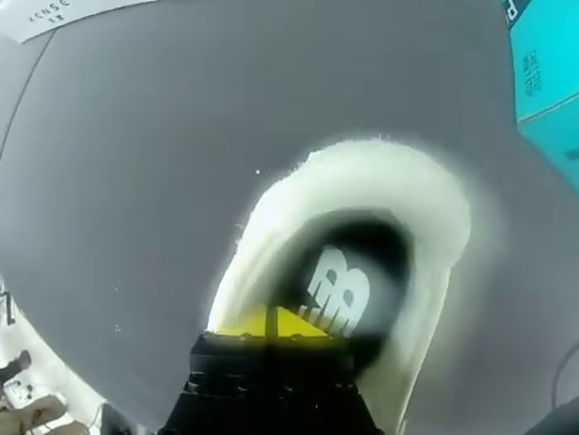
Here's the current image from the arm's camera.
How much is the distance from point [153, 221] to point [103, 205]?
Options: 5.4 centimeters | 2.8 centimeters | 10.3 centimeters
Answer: 5.4 centimeters
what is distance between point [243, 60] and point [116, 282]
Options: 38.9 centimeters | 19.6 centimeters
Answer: 19.6 centimeters
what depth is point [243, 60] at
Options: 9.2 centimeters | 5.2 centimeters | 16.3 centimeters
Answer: 16.3 centimeters
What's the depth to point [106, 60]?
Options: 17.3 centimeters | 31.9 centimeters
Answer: 17.3 centimeters
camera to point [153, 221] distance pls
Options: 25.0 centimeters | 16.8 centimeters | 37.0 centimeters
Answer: 16.8 centimeters
